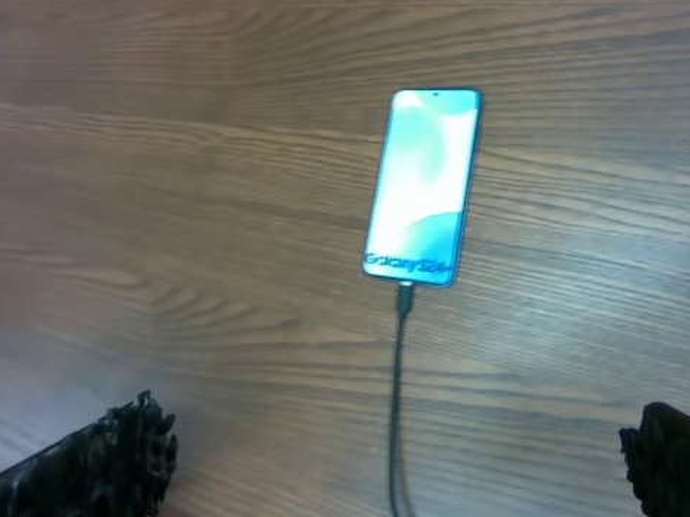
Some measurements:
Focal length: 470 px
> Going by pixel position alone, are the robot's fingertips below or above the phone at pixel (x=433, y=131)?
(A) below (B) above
A
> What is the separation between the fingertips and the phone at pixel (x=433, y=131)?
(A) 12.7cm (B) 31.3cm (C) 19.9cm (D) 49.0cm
B
